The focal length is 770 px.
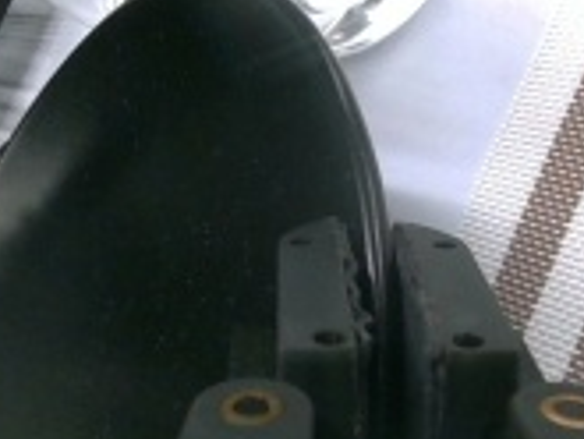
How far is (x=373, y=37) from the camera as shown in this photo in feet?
0.724

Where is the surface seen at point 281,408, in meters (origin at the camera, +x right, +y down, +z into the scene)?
(-0.001, 0.018, 0.073)

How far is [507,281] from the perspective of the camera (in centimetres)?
17.0

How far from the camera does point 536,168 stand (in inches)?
6.90

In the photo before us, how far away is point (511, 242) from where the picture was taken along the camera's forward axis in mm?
173

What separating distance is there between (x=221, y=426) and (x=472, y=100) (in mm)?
142

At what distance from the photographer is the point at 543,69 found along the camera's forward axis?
7.22 inches

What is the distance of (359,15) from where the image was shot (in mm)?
225

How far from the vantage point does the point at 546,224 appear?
0.169 m

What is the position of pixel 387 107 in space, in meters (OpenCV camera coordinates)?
(0.026, -0.030, 0.211)

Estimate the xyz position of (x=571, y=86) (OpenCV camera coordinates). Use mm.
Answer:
(64, -31, 177)

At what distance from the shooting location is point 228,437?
6.9 centimetres

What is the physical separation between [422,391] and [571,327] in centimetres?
8.7

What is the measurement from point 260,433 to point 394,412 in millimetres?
27

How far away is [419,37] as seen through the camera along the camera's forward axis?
0.695 ft

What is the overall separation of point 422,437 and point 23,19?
1.144 feet
